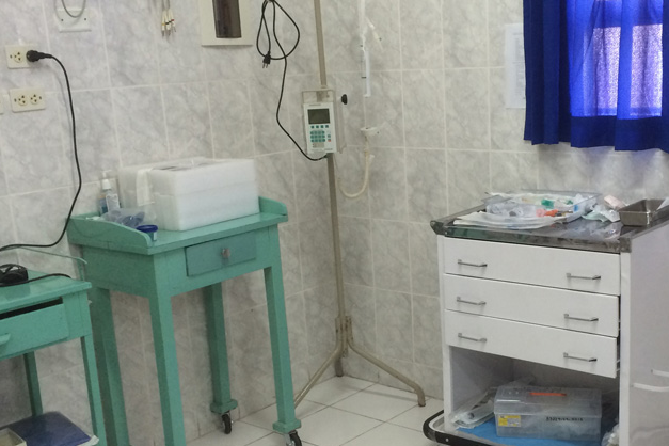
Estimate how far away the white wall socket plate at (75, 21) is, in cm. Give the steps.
Edge pixels: (55, 19), (89, 19)
Real size ~ 11.6 cm
Size in pixels = 89 - 55 = 34 px
Focal length ~ 890 px
Depth = focal length * real size / size in pixels = 890 * 11.6 / 34 = 303.6 cm
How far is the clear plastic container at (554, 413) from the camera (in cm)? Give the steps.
Edge pixels: (493, 408), (601, 415)
Real size ~ 37.4 cm
Size in pixels = sqrt((601 - 493)**2 + (415 - 408)**2) = 108 px
Depth = focal length * real size / size in pixels = 890 * 37.4 / 108 = 308.2 cm
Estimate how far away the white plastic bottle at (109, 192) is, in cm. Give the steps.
Edge pixels: (105, 170), (111, 213)
Real size ~ 15.0 cm
Size in pixels = sqrt((111 - 105)**2 + (213 - 170)**2) = 43 px
Depth = focal length * real size / size in pixels = 890 * 15.0 / 43 = 310.5 cm
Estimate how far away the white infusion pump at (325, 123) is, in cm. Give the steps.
Edge pixels: (321, 88), (323, 157)
Real size ~ 27.3 cm
Size in pixels = sqrt((323 - 321)**2 + (157 - 88)**2) = 69 px
Depth = focal length * real size / size in pixels = 890 * 27.3 / 69 = 352.1 cm
